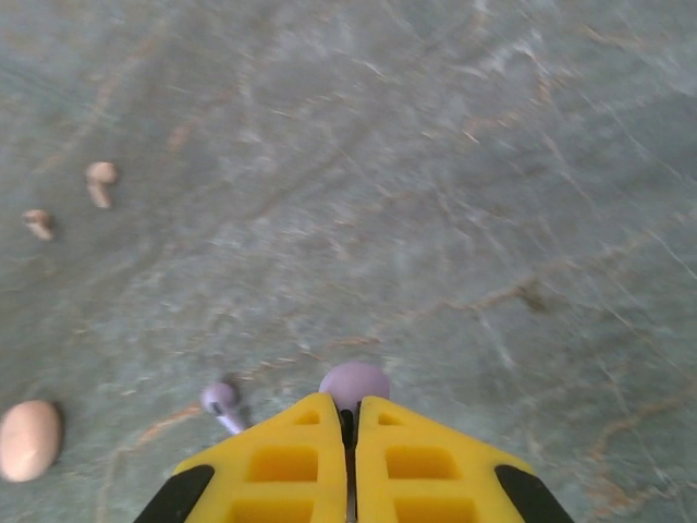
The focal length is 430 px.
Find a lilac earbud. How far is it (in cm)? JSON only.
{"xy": [219, 397], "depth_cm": 20.7}
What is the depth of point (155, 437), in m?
0.24
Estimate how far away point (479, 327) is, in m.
0.16
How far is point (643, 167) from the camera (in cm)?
14.3
